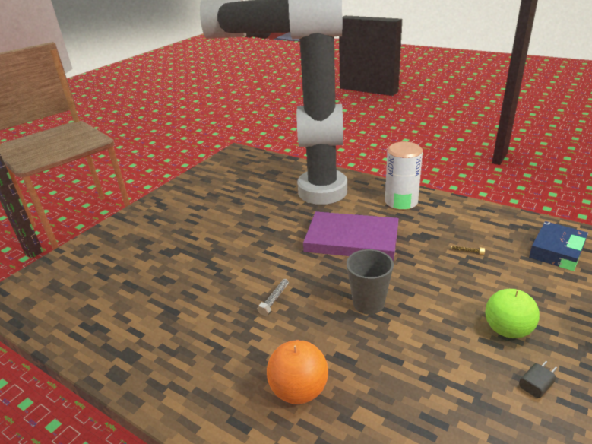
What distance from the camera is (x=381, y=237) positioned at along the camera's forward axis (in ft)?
2.79

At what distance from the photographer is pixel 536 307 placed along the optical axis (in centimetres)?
64.4

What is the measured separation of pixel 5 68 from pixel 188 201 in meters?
1.70

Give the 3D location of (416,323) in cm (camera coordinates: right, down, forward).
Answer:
(17.6, 14.9, 70.5)

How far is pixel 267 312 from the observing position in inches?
28.71

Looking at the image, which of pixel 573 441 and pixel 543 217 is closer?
pixel 573 441

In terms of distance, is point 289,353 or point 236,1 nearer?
point 289,353

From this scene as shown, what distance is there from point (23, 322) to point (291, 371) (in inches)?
18.31

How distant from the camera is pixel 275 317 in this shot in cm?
73.4

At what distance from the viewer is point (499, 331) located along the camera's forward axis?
65.4 centimetres

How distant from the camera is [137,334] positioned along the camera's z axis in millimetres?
723

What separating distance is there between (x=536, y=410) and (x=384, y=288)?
24.0cm

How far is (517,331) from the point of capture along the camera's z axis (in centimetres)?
63.8

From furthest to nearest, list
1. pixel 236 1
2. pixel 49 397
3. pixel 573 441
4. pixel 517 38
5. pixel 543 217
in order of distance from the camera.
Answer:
pixel 517 38
pixel 49 397
pixel 236 1
pixel 543 217
pixel 573 441

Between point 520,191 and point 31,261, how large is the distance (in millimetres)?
2460

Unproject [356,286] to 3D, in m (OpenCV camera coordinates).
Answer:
(0.087, 0.093, 0.698)

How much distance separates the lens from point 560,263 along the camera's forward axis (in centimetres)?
78.4
